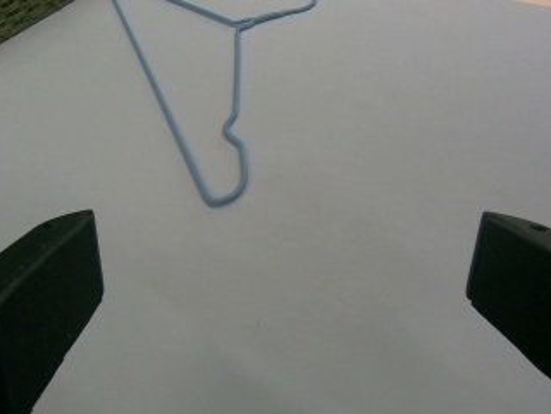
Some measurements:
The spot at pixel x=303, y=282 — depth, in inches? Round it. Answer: 9 in
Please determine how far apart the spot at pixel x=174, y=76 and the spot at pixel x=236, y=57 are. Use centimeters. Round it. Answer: 6 cm
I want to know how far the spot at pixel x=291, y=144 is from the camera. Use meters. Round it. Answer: 0.28 m
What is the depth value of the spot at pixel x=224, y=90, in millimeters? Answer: 321 mm
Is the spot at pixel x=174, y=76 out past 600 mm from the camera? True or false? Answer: false
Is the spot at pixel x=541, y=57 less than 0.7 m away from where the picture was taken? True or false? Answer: true
